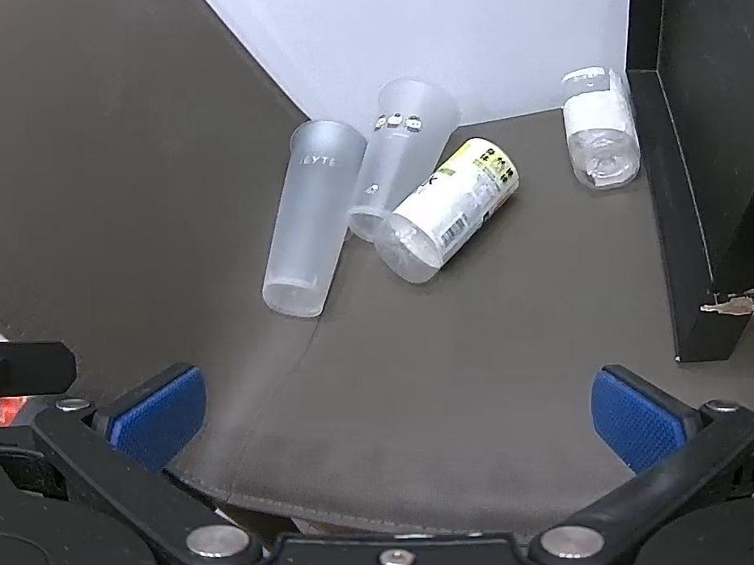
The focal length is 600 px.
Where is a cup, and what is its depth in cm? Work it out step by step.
Pixel: (328, 151)
Edges: (278, 210), (347, 226)
Size in pixels = √((347 - 278)² + (226 - 210)²) = 71 px
True size ≈ 6.5 cm
Distance = focal length × true size / size in pixels = 600 × 6.5 / 71 = 54.9 cm
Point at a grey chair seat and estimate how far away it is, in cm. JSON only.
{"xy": [66, 128], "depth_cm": 40.3}
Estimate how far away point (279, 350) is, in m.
0.49
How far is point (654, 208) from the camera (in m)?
0.47
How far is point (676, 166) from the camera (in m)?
0.46
